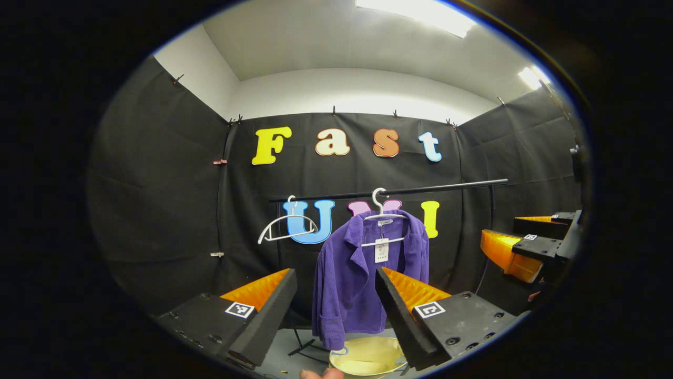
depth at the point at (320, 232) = 105.2 centimetres
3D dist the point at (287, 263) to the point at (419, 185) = 112.8 centimetres
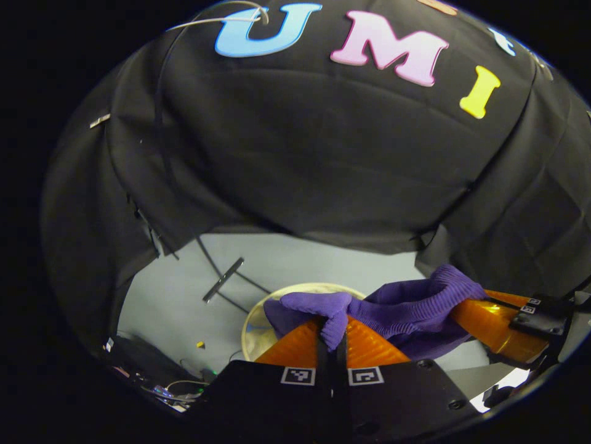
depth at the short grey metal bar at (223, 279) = 88.5 centimetres
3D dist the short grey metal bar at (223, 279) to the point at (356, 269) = 69.8 centimetres
